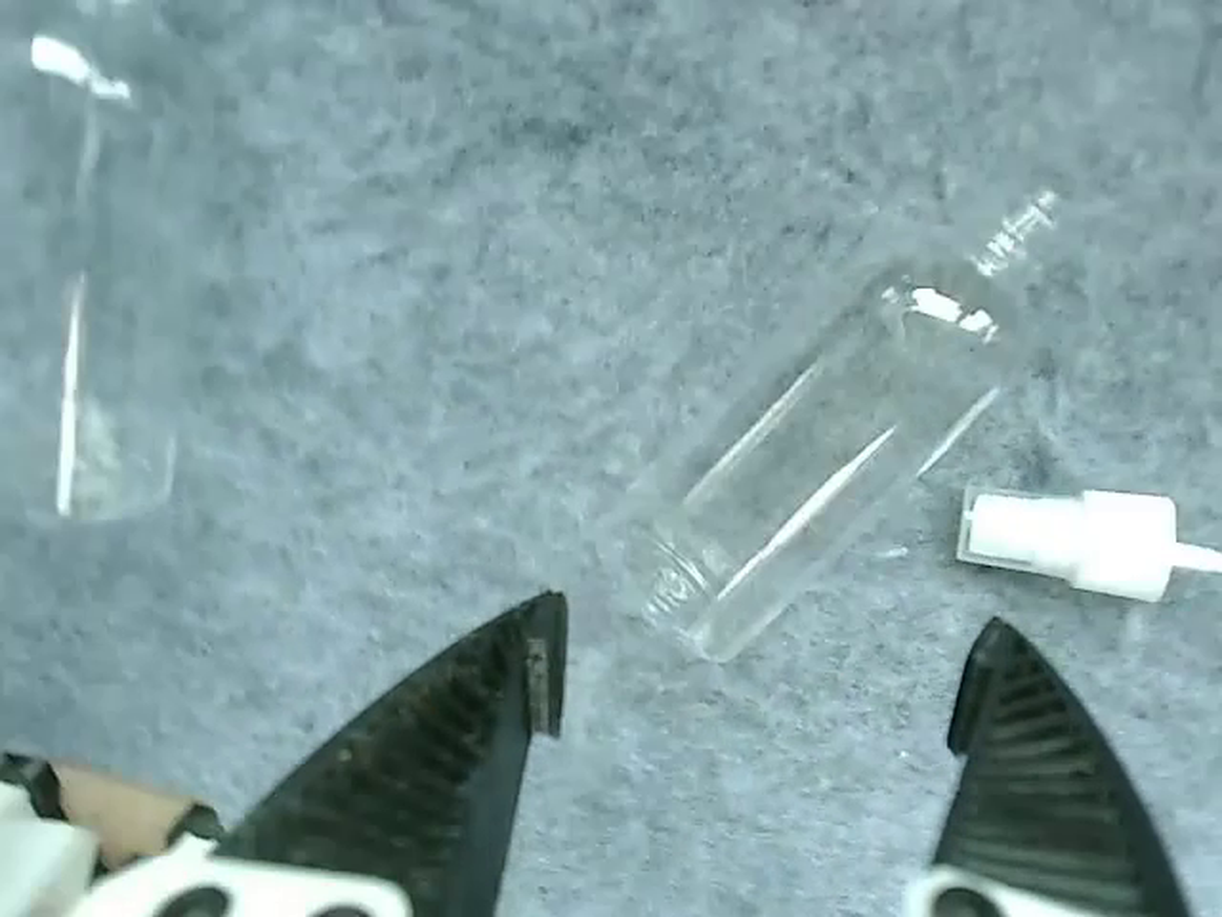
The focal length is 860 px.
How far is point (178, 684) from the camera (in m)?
0.232
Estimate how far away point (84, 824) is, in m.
0.250
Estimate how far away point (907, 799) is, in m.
0.230
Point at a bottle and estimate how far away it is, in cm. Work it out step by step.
Pixel: (736, 520)
Edges: (641, 612), (1057, 215)
Size in pixels = sqrt((1057 - 641)**2 + (612 - 215)**2) = 575 px
Real size ~ 13.0 cm
Distance from the camera = focal length * real size / size in pixels = 860 * 13.0 / 575 = 19.4 cm
